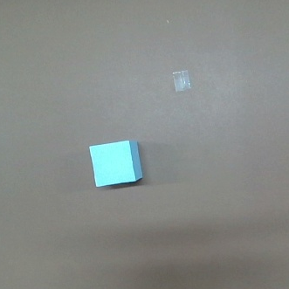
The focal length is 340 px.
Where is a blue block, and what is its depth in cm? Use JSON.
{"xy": [116, 161], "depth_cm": 49.6}
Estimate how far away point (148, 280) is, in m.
0.568
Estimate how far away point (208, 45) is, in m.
0.529
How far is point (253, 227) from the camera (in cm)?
55.7
